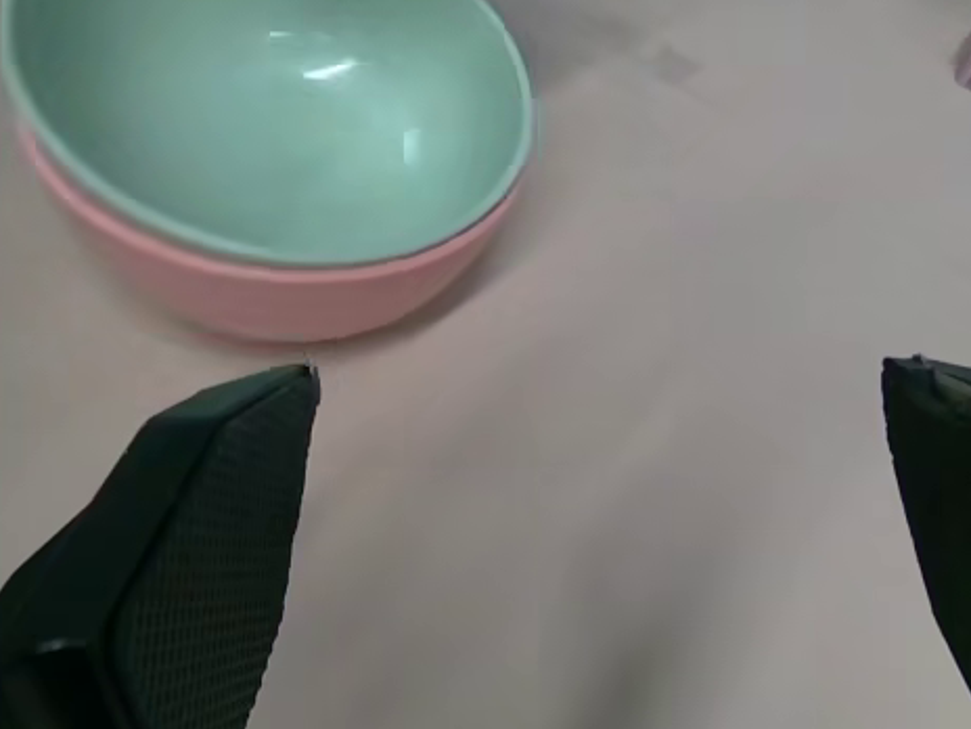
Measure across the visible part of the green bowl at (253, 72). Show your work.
Actual size ≈ 13.5 cm
Edge pixels: (3, 4), (530, 148)
Apparent size = √((530 - 3)² + (148 - 4)²) = 546 px
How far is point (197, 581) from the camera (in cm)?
6.7
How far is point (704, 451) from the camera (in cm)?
26.0
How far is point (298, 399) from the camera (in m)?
0.09
